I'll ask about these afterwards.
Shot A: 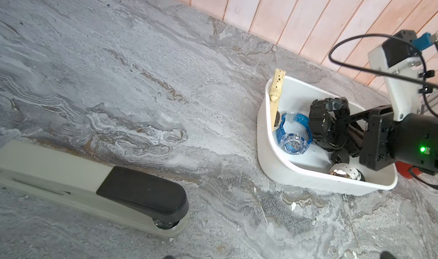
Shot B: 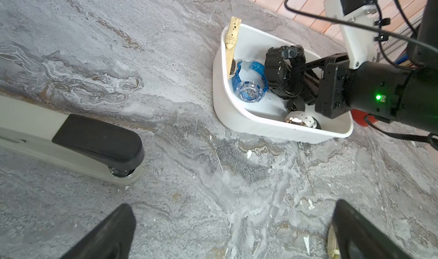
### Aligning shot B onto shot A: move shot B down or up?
down

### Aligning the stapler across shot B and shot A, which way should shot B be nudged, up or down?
down

